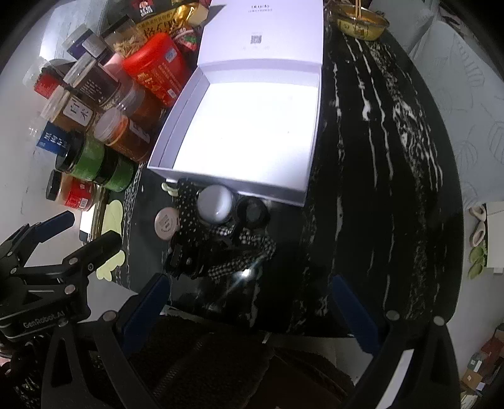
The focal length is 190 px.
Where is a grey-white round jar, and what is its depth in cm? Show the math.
Position in the image: (216, 202)
Opposite edges: (208, 222), (222, 185)
Apparent size = sqrt((222 - 208)^2 + (222 - 185)^2) = 40 px
Physical size ≈ 5.1 cm
Depth = focal length * physical size / apparent size = 190 * 5.1 / 40 = 24.2 cm
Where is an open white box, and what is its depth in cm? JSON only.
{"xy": [227, 182], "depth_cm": 24.2}
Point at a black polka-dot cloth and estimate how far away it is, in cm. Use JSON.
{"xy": [187, 207], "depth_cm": 24.9}
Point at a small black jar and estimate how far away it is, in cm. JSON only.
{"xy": [252, 213], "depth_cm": 26.7}
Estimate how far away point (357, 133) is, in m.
0.254
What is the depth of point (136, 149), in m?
0.286
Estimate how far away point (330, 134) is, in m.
0.263
